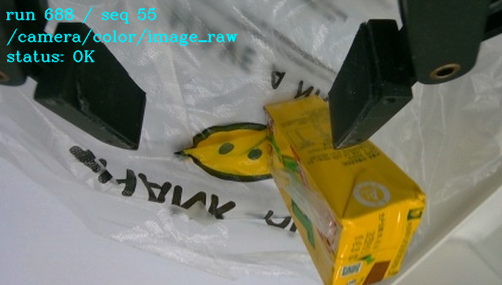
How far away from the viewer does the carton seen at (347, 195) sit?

10.9 cm.

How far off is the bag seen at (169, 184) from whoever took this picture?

Maybe 18.4 cm.

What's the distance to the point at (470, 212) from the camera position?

It's roughly 17.9 cm from the lens.

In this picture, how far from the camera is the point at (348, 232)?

It's 10.3 cm away.

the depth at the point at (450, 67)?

The camera is 6.2 cm from the point at (450, 67).

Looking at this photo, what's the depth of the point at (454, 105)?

It's roughly 17.8 cm from the lens.

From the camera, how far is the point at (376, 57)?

About 6.6 cm.

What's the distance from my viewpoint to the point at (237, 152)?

19.9 cm from the camera.

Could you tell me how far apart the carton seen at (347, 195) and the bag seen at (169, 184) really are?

12.4 cm or so.

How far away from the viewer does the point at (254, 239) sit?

20.1 cm.

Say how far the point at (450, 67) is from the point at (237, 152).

roughly 15.1 cm

